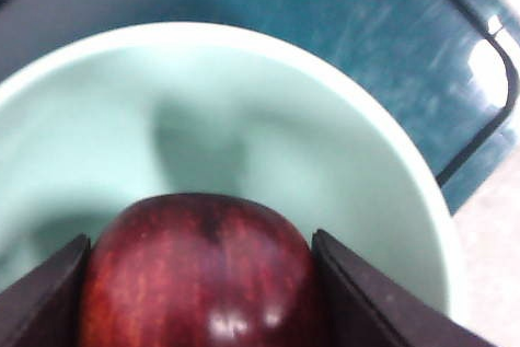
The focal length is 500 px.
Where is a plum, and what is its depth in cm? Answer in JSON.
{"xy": [203, 290], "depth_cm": 8.9}
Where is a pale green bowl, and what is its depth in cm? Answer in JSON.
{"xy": [9, 160], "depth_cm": 12.6}
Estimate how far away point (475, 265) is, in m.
0.177
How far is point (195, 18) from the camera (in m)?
0.171
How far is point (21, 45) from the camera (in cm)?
16.3
